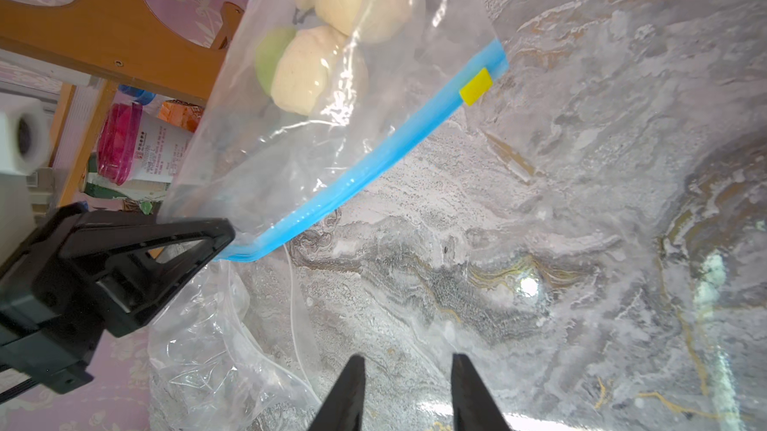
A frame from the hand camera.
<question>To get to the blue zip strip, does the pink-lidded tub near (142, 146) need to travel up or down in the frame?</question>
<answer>Down.</answer>
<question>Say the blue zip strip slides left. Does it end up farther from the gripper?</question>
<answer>Yes.</answer>
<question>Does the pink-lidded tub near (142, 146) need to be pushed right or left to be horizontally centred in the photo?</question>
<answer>Right.</answer>
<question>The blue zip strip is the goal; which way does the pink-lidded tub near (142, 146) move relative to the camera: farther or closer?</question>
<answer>Closer.</answer>
